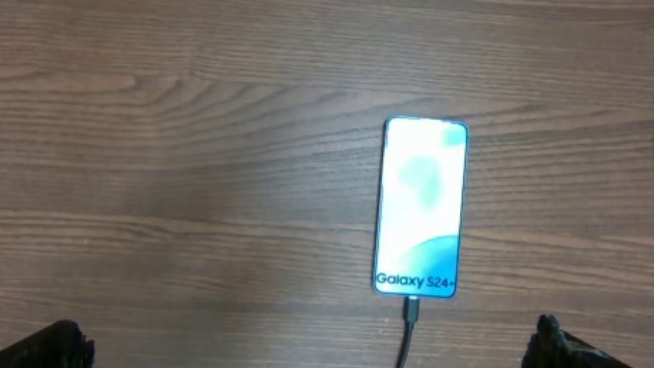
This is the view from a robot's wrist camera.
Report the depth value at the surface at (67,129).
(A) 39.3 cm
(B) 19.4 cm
(A)
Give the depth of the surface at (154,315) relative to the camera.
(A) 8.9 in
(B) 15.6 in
(B)
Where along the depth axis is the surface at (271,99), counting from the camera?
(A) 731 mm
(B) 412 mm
(B)
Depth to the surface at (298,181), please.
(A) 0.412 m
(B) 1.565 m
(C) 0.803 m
(A)
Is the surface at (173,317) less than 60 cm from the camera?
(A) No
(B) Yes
(B)
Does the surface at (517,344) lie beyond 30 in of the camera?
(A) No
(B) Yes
(A)
